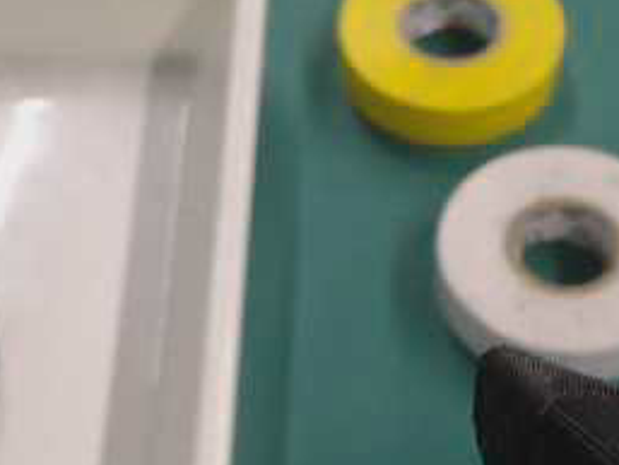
Question: Of pixel x=46, y=193 and pixel x=564, y=393, which one is farther from the camera?
Answer: pixel x=46, y=193

Question: Find the depth of pixel x=242, y=422. (Unit: inches) Roughly is fine. Don't use digits.
Answer: eighteen inches

Question: How far back from the lens is pixel x=490, y=1? (Unit: inches) Roughly is fine. Don't use digits.
Answer: twenty-one inches

Question: What is the distance between pixel x=564, y=393 and pixel x=242, y=422, measured point to point? (Unit: inches) Roughly is fine. Don't use digits.
Answer: thirteen inches

Question: Say the depth of pixel x=261, y=420. (Unit: inches) Roughly is fine. Don't use digits.
Answer: eighteen inches

Question: Please report the distance between the lens and pixel x=13, y=285. (Unit: inches) Roughly is fine. Don't use digits.
Answer: nineteen inches

Question: How far does pixel x=46, y=193 sit from pixel x=528, y=97? (Unit: inches) Roughly is fine. Don't use digits.
Answer: six inches

